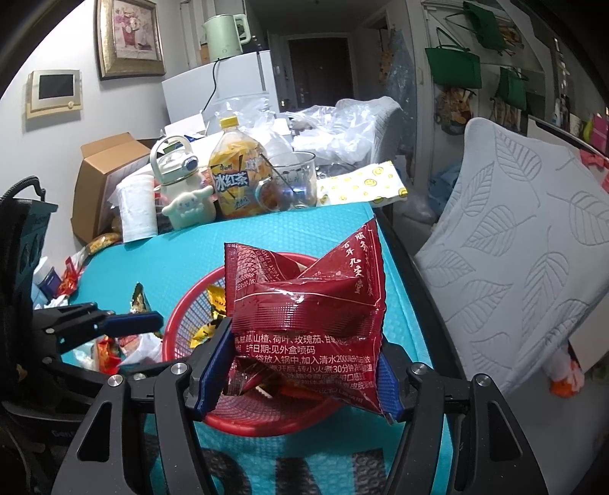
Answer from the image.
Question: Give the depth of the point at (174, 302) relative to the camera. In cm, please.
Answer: The point at (174, 302) is at a depth of 28 centimetres.

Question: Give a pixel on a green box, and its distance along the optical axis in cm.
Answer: I don't see the green box anywhere in the frame.

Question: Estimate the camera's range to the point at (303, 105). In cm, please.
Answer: As far as I can tell, the point at (303, 105) is 312 centimetres from the camera.

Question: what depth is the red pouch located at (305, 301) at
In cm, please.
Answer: The scene depth at the red pouch located at (305, 301) is 9 centimetres.

